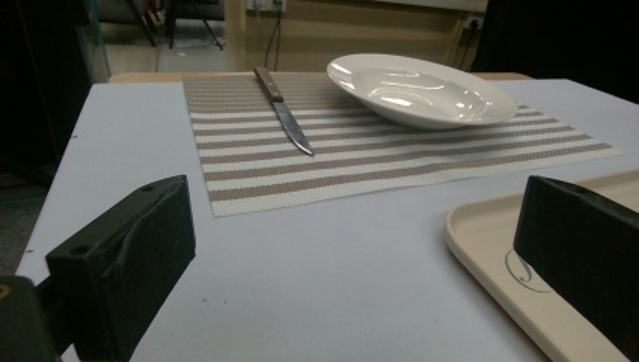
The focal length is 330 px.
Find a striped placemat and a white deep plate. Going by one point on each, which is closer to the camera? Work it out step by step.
Striped placemat: at (362, 160), depth ≈ 27.9 cm
White deep plate: at (422, 89), depth ≈ 42.6 cm
Comparison: 27.9 < 42.6
Answer: striped placemat
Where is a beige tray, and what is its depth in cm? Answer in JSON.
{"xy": [489, 243], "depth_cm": 21.0}
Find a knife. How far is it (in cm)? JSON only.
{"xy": [284, 119], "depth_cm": 31.8}
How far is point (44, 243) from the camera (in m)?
0.17
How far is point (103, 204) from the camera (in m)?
0.20
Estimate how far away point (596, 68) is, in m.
1.08
